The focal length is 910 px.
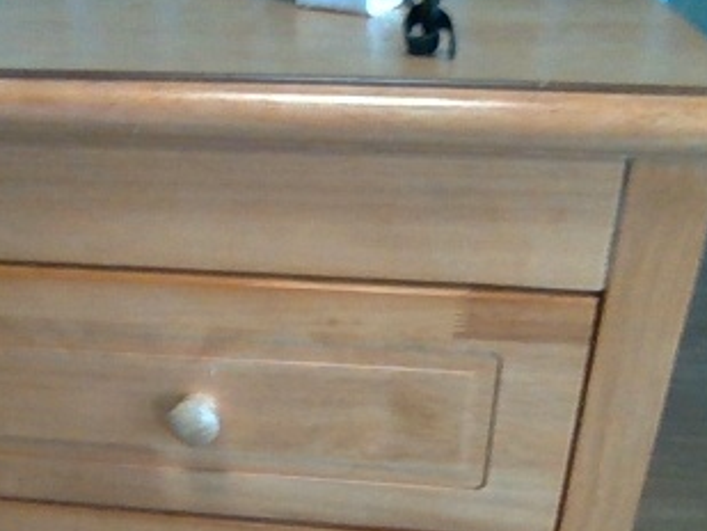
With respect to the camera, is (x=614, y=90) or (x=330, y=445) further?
(x=330, y=445)

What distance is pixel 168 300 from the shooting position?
425 millimetres

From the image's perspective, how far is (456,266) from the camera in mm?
409

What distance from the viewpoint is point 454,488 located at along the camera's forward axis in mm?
464

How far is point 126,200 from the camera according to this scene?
403 mm

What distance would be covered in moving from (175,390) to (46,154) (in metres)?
0.131

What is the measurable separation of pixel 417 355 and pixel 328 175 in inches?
3.86

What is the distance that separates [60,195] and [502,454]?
24.5 centimetres

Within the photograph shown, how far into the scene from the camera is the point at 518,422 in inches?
17.44

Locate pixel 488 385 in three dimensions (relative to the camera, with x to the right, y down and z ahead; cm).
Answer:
(6.3, 5.7, 43.5)

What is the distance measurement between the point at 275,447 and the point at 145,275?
11.3cm

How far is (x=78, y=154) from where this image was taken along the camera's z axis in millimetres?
395

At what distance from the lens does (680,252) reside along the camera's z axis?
39.6cm

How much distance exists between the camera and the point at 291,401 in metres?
0.446

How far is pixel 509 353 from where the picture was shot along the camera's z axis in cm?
42.6

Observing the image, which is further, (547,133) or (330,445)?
(330,445)

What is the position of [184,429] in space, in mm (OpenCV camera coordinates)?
(-84, 82, 445)

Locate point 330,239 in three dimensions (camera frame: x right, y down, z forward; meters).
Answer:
(-0.011, -0.011, 0.406)

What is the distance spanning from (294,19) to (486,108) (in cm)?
15.7

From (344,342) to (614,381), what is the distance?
12.5cm
